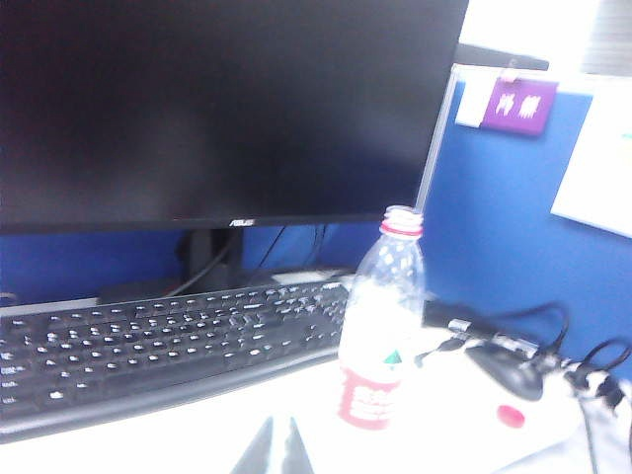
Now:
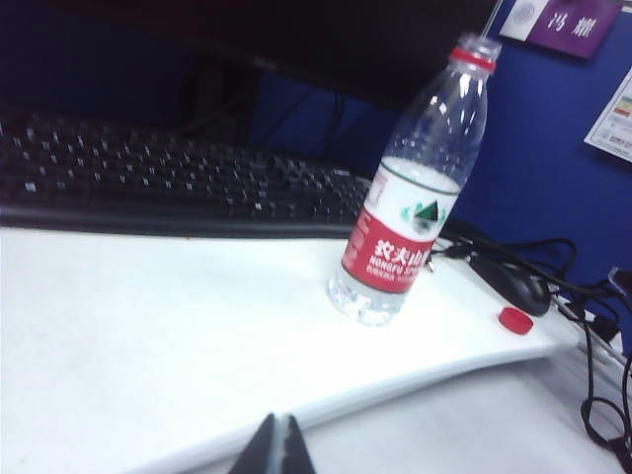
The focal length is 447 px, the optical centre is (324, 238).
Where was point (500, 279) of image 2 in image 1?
[493, 370]
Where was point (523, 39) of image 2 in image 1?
[477, 125]
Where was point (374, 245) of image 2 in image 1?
[352, 392]
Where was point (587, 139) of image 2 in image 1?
[553, 210]
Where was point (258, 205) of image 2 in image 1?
[253, 352]
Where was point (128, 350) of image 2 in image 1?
out of view
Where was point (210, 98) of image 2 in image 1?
[202, 254]
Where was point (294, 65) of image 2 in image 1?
[269, 215]
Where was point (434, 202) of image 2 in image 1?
[395, 351]
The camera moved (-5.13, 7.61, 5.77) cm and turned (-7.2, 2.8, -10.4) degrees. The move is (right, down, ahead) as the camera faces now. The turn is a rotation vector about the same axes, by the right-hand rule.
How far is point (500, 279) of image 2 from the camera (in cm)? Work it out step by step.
In image 1: (493, 370)
Lens distortion: small
Corrected for the turn = (493, 370) rotated by (7.2, -2.8, 10.4) degrees = (443, 334)
Disparity in x = 443 - 500 = -57 px
Pixels from centre = 443 - 324 = 119 px
Depth = (focal length * move right - pixels from centre * move ahead) / disparity = (447 * (-5.13) - 119 * 5.77) / (-57) = (-2293.11 - 686.63) / (-57) = -2979.74 / (-57) = 52.3 cm
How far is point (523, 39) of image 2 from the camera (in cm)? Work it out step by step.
In image 1: (477, 125)
Lens distortion: small
Corrected for the turn = (477, 125) rotated by (7.2, -2.8, 10.4) degrees = (481, 94)
Disparity in y = 94 - 39 = 55 px
Pixels from centre = 94 - 238 = -144 px
Depth = (focal length * move down - pixels from centre * move ahead) / disparity = (447 * 7.61 - (-144) * 5.77) / 55 = (3401.67 - (-830.88)) / 55 = 4232.55 / 55 = 77.0 cm
